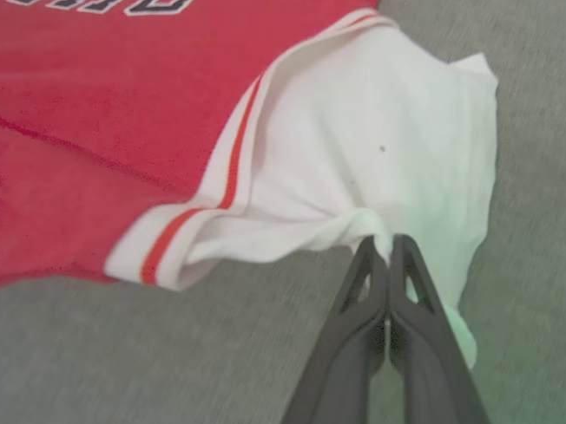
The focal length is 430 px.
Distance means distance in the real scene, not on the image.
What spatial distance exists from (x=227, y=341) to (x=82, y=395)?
0.061 metres

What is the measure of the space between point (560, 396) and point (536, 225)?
6.5 cm

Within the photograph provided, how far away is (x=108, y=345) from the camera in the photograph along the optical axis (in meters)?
0.193

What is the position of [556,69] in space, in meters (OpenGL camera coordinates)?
(0.135, 0.072, -0.189)

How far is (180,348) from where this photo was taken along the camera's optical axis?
18.2cm

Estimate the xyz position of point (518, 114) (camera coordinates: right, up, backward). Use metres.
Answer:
(0.110, 0.047, -0.183)

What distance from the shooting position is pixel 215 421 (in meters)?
0.165

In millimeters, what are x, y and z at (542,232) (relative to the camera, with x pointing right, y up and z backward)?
(103, -9, -154)

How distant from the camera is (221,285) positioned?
18.8cm

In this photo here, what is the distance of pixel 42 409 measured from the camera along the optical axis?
0.192 meters

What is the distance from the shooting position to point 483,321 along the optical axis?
0.147 metres

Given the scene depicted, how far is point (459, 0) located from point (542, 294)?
177mm

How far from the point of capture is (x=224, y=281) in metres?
0.188

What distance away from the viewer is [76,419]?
18.5 cm

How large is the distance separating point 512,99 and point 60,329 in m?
0.227

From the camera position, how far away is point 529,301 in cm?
14.4
